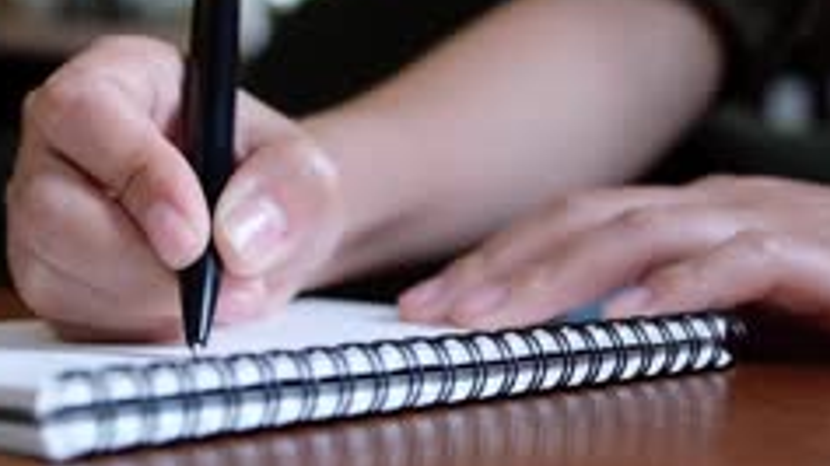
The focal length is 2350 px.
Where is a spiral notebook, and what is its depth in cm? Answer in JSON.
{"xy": [194, 383], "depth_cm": 60.3}
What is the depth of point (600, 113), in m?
1.040
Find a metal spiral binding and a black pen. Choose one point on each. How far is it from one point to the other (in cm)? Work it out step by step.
Metal spiral binding: at (390, 376), depth ~ 65.2 cm
Black pen: at (211, 85), depth ~ 71.2 cm
Difference across the image ~ 9.6 cm
Depth difference = 71.2 - 65.2 = 6.0 cm
Distance = sqrt(difference across the image**2 + depth difference**2) = sqrt(9.6**2 + 6.0**2) = 11.3 cm
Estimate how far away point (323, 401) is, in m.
0.635
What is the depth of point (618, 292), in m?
0.806
